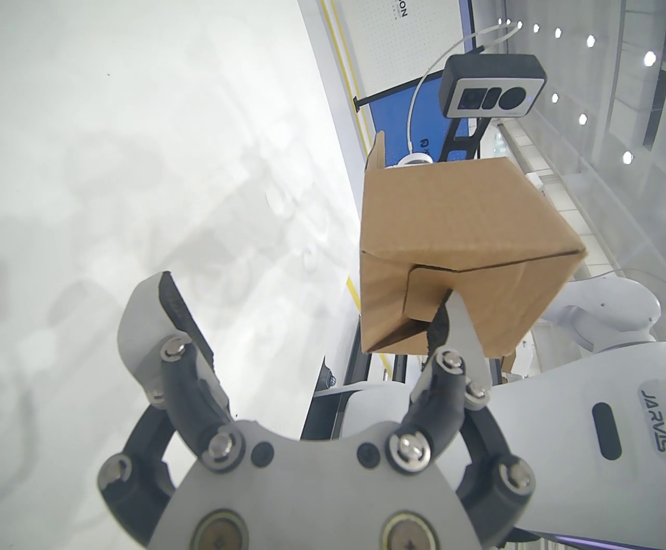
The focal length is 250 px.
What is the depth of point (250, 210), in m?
0.31
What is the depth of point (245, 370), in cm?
29.0
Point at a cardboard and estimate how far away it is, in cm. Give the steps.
Position in the image: (470, 228)
Edges: (360, 241), (584, 251)
Span in the image = √((584 - 360)² + (251 - 241)²) = 224 px
Actual span ≈ 8.2 cm
Depth = focal length × actual span / span in the image = 250 × 8.2 / 224 = 9.2 cm
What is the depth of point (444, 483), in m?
0.05
